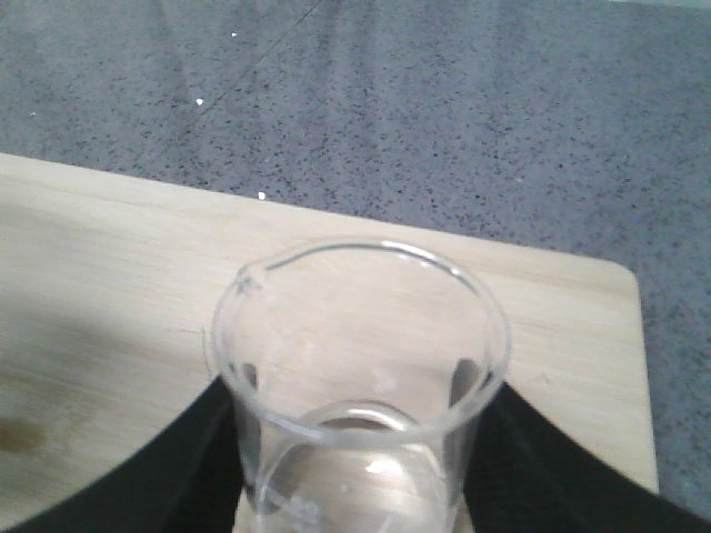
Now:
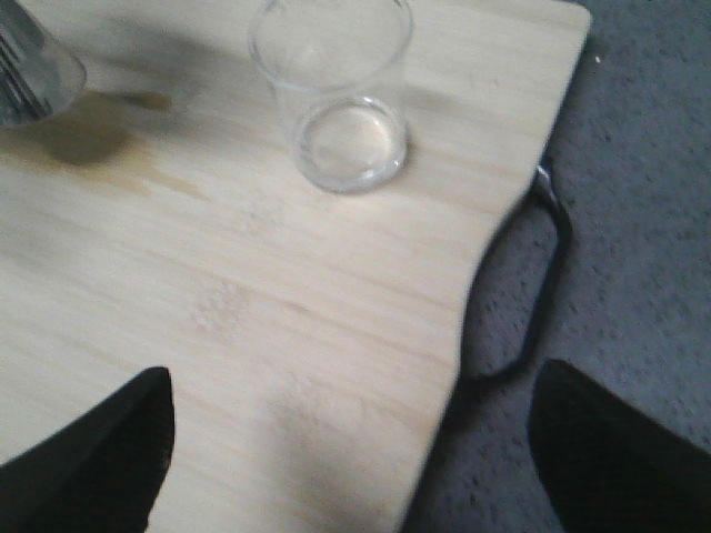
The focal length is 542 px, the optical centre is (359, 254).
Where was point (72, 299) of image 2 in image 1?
out of view
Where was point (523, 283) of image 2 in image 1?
out of view
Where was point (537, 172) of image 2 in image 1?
out of view
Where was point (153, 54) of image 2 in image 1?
[31, 354]
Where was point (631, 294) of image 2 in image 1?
out of view
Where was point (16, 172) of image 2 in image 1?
out of view
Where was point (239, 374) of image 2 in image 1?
out of view
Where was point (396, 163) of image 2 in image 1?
out of view
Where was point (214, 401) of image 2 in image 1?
out of view
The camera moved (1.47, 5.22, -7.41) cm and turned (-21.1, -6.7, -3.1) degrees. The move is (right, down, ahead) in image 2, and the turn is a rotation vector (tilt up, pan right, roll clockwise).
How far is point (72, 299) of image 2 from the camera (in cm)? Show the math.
Same point in image 1: out of view, so can't triangulate
Depth ~ 19.6 cm
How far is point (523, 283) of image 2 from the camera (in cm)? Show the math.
Same point in image 1: out of view, so can't triangulate
Depth ~ 20.3 cm
